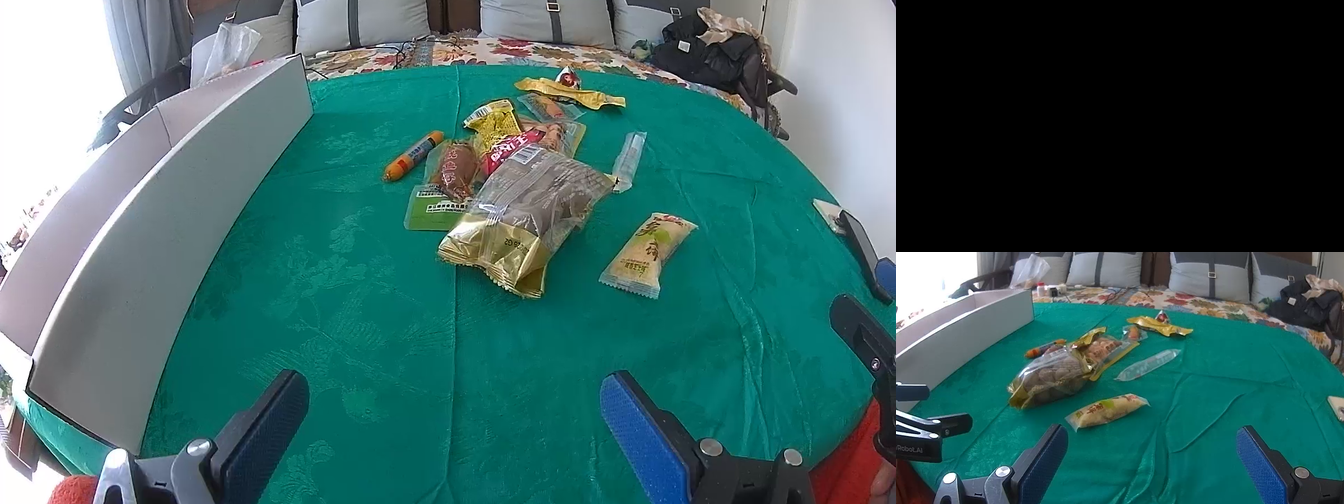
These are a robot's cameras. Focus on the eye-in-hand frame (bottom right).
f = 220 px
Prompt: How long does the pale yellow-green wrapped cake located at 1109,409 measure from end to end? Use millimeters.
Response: It's about 104 mm long.

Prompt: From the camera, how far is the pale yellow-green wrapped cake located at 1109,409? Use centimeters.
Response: 25.5 cm from the camera.

